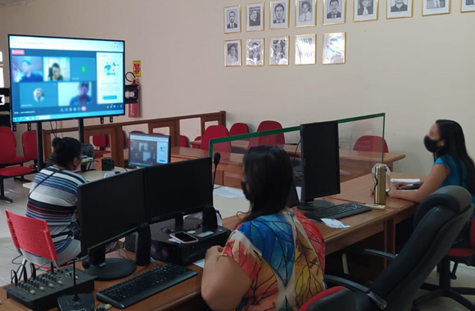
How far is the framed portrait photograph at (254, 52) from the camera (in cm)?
672.3
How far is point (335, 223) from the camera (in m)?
2.688
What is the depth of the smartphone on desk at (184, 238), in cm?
223.2
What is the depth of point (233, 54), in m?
6.955
